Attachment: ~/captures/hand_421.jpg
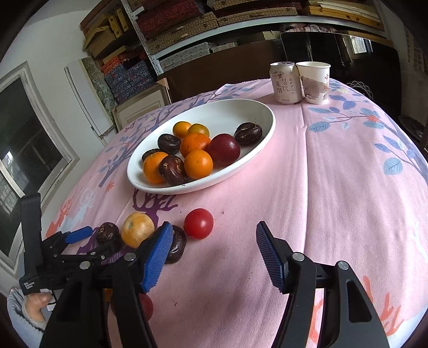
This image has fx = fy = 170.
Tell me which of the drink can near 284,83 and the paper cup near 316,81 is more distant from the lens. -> drink can
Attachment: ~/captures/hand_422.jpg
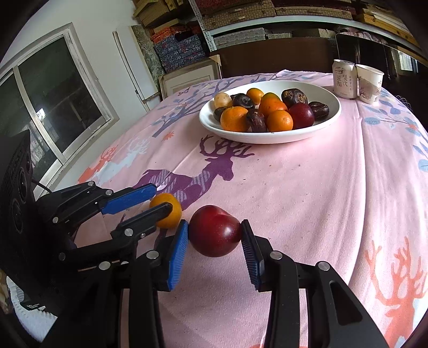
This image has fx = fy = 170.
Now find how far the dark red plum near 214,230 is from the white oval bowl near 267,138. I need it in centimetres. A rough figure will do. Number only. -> 13
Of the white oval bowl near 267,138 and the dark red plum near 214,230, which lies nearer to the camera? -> dark red plum
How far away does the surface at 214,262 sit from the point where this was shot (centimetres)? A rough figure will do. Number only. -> 13
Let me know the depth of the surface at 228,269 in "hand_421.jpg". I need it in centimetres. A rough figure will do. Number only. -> 13
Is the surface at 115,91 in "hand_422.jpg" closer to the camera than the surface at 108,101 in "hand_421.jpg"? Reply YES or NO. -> YES.
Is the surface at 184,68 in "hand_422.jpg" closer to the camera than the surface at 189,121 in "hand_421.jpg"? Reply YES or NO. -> NO.
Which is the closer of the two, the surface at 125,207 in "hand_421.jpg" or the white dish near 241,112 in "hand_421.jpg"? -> surface at 125,207 in "hand_421.jpg"
